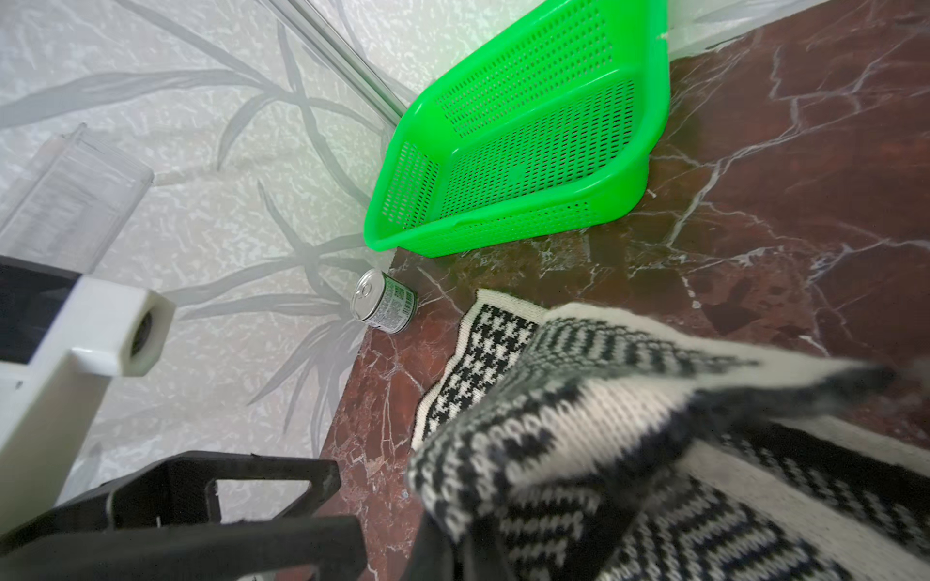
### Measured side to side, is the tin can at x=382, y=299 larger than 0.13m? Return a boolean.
false

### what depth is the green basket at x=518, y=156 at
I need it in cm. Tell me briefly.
The green basket at x=518, y=156 has a depth from the camera of 44.6cm.

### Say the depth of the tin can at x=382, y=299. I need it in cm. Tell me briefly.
In camera coordinates, the tin can at x=382, y=299 has a depth of 44.0cm.

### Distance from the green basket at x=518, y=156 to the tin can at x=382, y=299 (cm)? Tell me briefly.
Going straight from the tin can at x=382, y=299 to the green basket at x=518, y=156 covers 26.0cm.

